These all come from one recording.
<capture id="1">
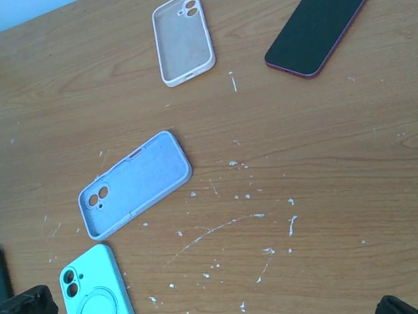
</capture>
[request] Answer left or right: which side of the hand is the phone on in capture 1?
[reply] right
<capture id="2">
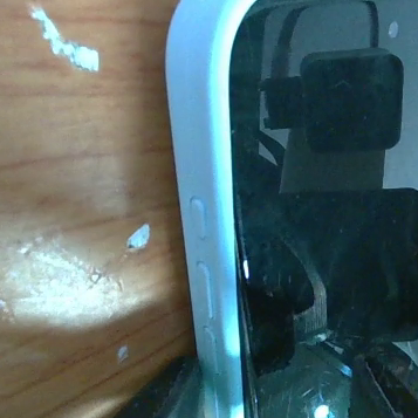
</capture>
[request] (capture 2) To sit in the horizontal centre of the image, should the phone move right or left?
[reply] left
